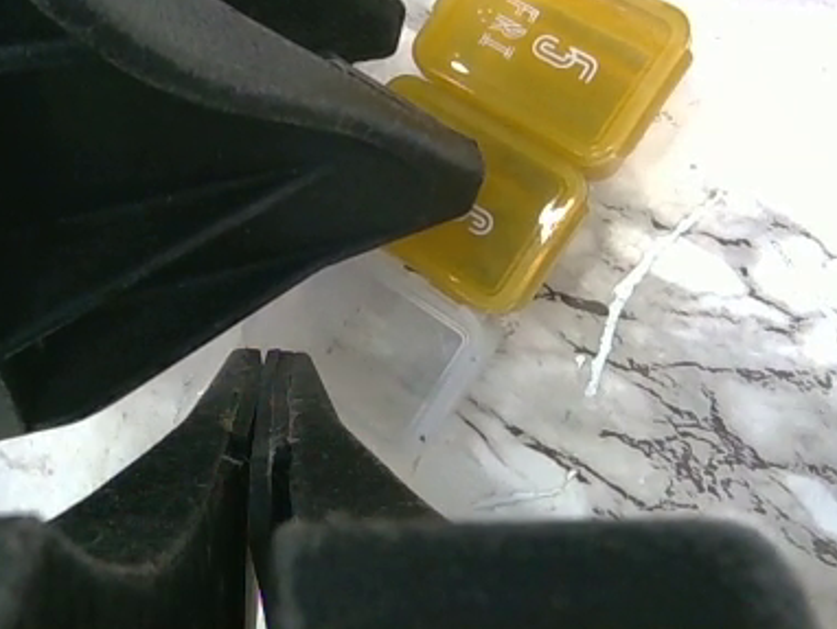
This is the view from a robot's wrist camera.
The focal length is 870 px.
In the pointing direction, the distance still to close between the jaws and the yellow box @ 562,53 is 34 mm.
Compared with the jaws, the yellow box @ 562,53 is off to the right.
